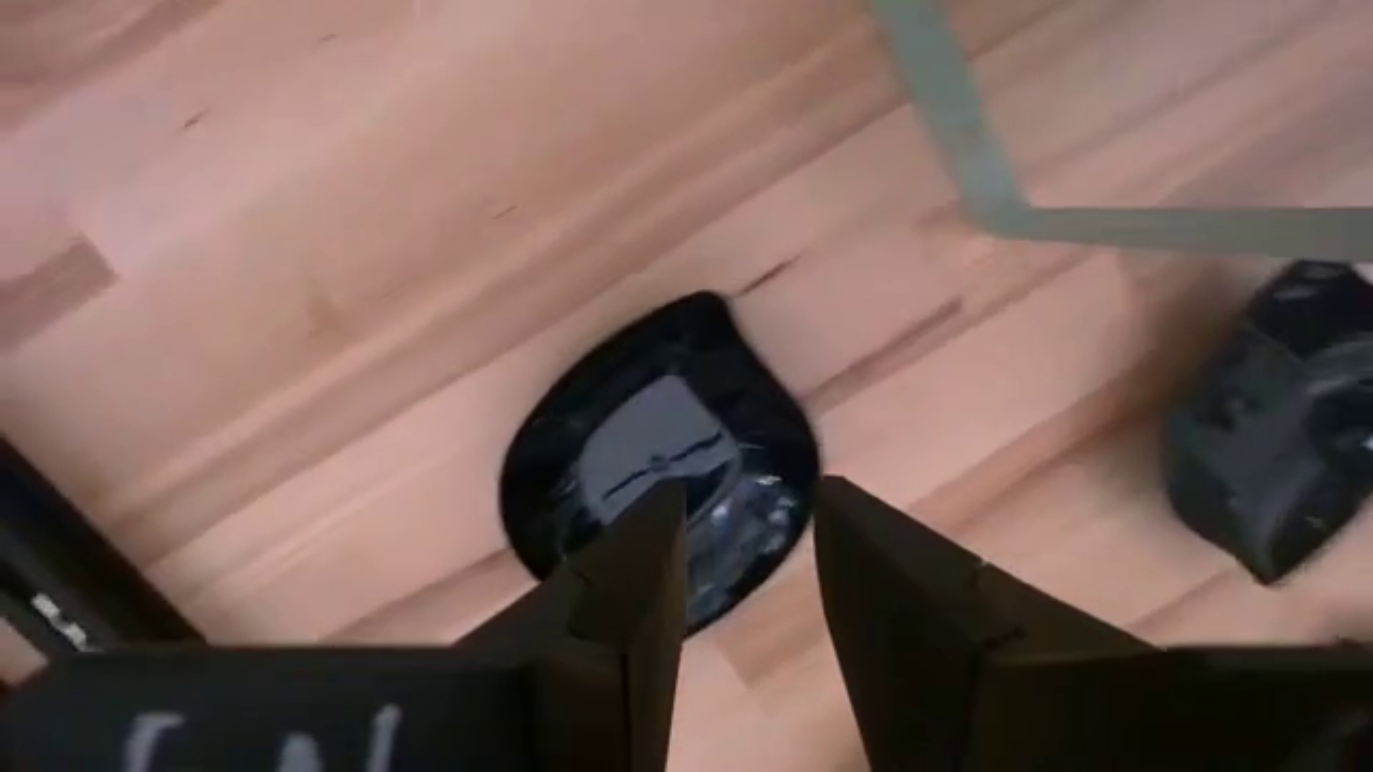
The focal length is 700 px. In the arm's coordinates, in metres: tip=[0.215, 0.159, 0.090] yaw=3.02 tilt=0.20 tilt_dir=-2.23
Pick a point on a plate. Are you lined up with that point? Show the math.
Plate: at (642, 429)
Where the gripper would land: (700, 412)
Offset right in the picture: about -0.016 m
Offset up in the picture: about -0.004 m
Picture right, in the arm's axes = (cos(yaw), sin(yaw)) = (cos(3.02), sin(3.02)) = (-0.993, 0.121)
Picture up, in the arm's axes = (-sin(yaw), cos(yaw)) = (-0.121, -0.993)
Move = offset right * picture right + offset up * picture up = -0.016 * (-0.993, 0.121) + (-0.004) * (-0.121, -0.993) = (0.016, 0.002) m
Target = tip + move = (0.215, 0.159) + (0.016, 0.002) = (0.231, 0.161) m
Length of the move = sqrt(0.016^2 + 0.002^2) = 0.016 m
Lined up (within 0.02 m)? 0.016 < 0.02, so yes
